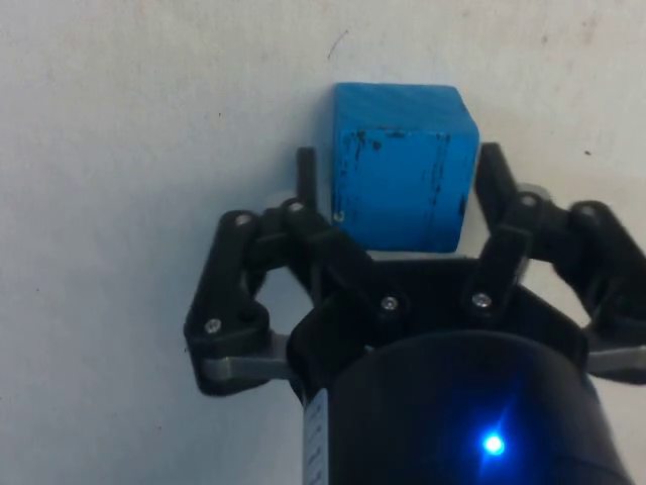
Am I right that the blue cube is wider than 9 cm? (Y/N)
N

